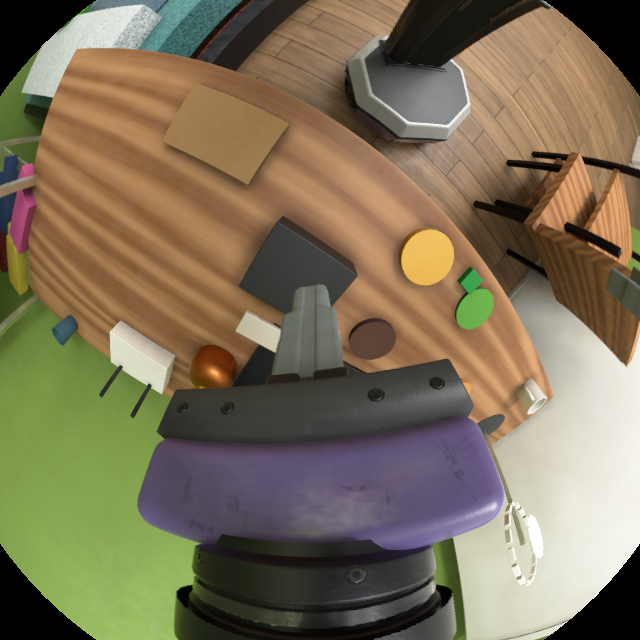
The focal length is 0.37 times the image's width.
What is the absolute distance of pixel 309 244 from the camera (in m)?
0.312

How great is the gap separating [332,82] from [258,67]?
353 mm

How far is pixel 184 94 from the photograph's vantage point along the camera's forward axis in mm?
206

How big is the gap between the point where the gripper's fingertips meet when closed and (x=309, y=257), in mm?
186

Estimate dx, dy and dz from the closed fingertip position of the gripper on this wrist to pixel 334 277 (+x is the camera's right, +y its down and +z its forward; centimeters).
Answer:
(2.5, -5.2, 18.6)

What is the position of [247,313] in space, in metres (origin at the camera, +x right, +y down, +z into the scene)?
(-0.110, -0.010, 0.347)

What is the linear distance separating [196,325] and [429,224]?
1.602 feet

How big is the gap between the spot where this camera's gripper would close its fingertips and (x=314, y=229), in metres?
0.238

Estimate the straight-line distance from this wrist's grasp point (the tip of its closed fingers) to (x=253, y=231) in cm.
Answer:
26.0

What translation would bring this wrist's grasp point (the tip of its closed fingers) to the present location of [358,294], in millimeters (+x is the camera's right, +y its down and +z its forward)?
(73, -36, 262)

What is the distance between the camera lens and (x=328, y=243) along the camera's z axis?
1.195 ft

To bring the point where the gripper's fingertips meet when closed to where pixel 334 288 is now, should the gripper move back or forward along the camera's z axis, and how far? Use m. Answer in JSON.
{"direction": "forward", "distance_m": 0.196}

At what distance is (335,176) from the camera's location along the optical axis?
30.5 cm

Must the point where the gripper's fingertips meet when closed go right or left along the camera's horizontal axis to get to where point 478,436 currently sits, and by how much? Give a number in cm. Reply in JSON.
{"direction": "right", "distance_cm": 4.1}

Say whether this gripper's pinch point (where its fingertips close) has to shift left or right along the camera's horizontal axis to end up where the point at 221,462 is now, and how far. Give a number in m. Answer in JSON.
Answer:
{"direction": "left", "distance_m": 0.021}

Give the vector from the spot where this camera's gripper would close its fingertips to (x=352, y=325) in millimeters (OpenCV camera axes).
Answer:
(67, 21, 299)

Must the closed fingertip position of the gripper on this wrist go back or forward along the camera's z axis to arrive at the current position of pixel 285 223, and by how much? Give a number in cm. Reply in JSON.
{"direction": "forward", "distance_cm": 15.5}

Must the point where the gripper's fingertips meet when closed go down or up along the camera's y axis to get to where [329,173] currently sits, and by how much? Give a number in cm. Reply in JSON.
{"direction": "up", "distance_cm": 20.7}

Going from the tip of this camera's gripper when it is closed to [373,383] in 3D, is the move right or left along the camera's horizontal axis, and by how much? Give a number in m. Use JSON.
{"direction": "right", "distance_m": 0.019}

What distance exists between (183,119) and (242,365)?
1.653 feet
